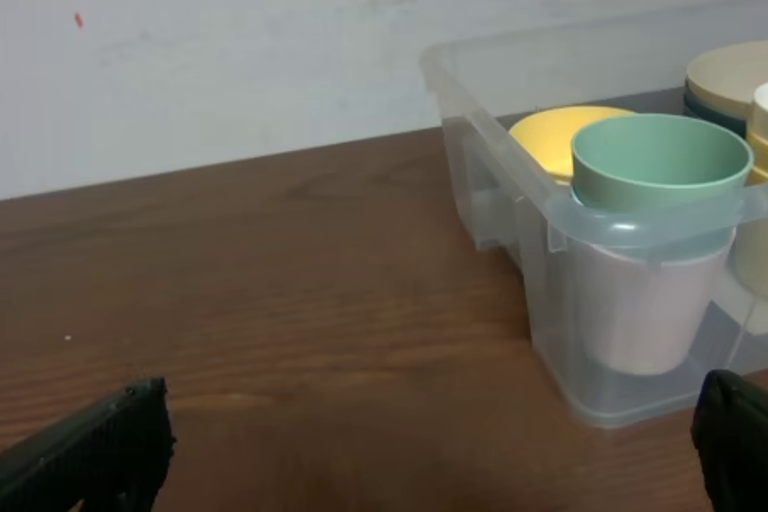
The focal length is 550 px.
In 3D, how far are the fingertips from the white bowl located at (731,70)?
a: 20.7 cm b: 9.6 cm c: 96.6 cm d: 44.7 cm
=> d: 44.7 cm
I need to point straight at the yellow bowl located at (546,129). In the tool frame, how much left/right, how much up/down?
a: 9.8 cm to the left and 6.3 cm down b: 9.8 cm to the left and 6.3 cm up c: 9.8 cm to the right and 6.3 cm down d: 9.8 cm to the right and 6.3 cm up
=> c: 9.8 cm to the right and 6.3 cm down
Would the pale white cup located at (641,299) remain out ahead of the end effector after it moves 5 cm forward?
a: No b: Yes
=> b: Yes
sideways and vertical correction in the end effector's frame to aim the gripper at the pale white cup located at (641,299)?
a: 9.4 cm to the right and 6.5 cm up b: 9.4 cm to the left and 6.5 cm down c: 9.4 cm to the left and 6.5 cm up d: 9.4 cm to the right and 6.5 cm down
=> d: 9.4 cm to the right and 6.5 cm down
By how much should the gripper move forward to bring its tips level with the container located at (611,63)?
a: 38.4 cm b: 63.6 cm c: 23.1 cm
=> a: 38.4 cm
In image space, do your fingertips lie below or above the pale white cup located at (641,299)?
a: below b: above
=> a: below
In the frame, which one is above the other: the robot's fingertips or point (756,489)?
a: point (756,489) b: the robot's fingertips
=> b: the robot's fingertips
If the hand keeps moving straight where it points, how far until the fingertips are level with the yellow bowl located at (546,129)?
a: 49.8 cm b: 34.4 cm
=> b: 34.4 cm
